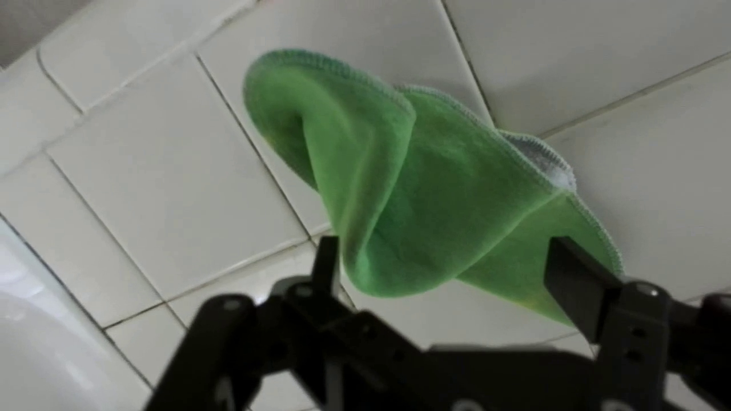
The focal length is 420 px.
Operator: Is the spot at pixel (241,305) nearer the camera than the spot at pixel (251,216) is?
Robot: Yes
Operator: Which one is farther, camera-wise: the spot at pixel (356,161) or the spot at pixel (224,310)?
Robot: spot at pixel (356,161)
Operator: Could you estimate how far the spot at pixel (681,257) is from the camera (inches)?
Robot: 8.0
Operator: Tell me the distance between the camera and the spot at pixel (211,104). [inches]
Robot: 8.2
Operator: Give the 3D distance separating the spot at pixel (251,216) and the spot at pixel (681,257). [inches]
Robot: 8.6
